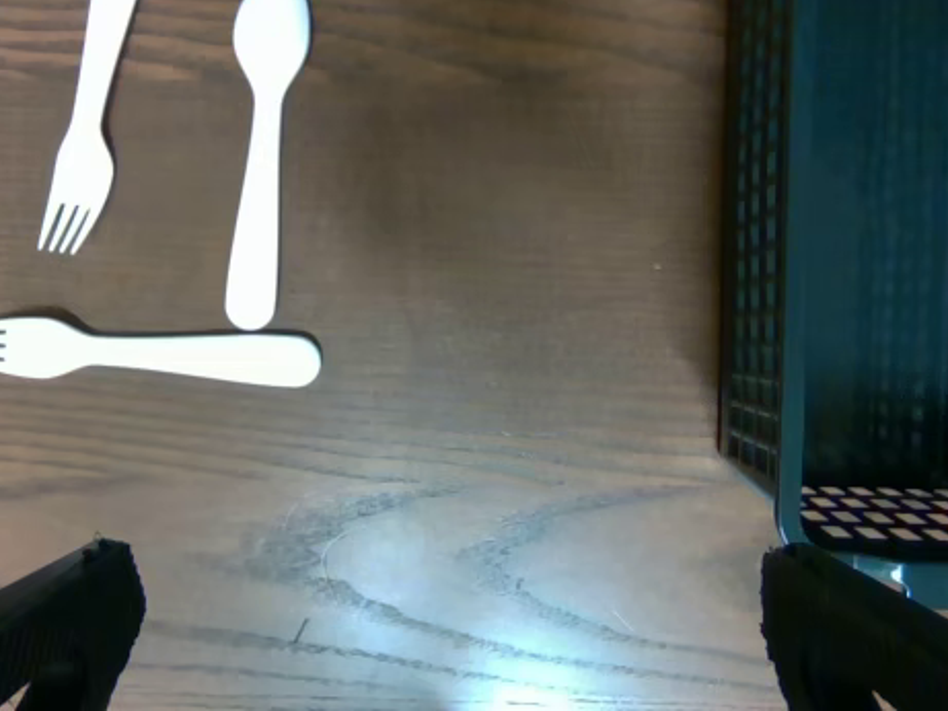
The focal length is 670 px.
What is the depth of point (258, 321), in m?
0.300
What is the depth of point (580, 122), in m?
0.299
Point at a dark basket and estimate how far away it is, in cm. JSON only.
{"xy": [909, 301], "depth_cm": 29.6}
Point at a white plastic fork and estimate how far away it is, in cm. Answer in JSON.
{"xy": [87, 169], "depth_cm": 29.9}
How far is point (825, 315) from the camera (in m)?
0.296
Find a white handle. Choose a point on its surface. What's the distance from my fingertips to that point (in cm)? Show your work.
Where the fingertips would meet: at (432, 578), depth ≈ 9.5 cm
White handle: at (274, 360), depth ≈ 29.9 cm
Forward = object depth - fingertip depth = 29.9 - 9.5 = 20.4 cm
Right of the fingertips ≈ -7.3 cm
Down from the fingertips ≈ -2.6 cm
Distance = √(forward² + right² + down²) = √(20.4² + (-7.3)² + (-2.6)²) = 21.8 cm
